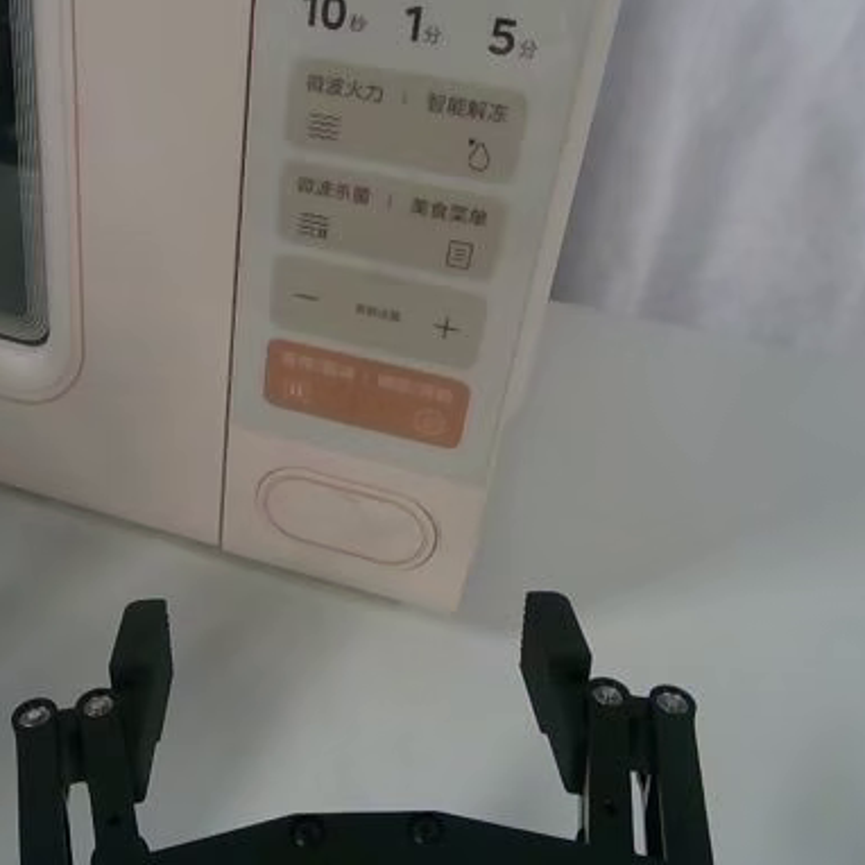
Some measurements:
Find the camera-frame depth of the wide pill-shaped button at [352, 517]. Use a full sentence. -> The estimated depth of the wide pill-shaped button at [352, 517] from the camera is 27.3 cm.
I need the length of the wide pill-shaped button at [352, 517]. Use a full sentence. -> A ruler laid along the wide pill-shaped button at [352, 517] would read about 5.7 cm.
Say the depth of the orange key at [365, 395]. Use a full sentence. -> The image puts the orange key at [365, 395] at a depth of 25.2 cm.
